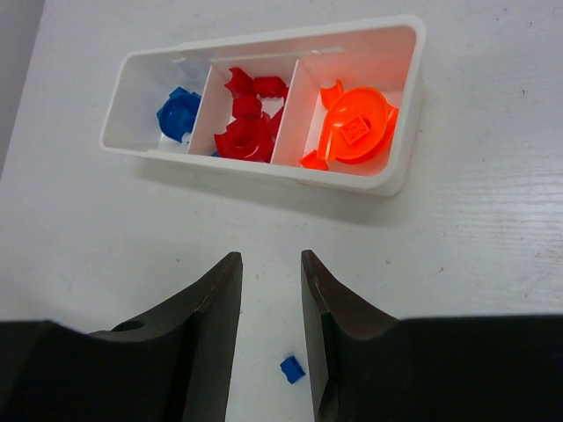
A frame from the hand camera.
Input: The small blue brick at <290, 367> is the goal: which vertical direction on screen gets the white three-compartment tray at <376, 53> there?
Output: down
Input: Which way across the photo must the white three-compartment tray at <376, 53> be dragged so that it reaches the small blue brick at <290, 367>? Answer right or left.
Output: left
